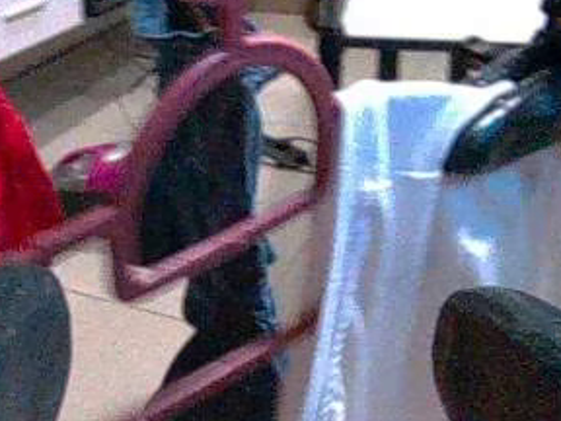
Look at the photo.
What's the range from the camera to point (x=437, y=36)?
94.3 cm or so.

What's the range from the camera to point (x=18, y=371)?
7.5 cm or so.

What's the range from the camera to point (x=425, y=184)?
28.6 cm or so.

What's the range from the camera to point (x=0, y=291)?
8.3 cm or so.

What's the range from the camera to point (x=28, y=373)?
7.9 cm or so.

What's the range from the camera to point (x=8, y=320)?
7.7 cm or so.

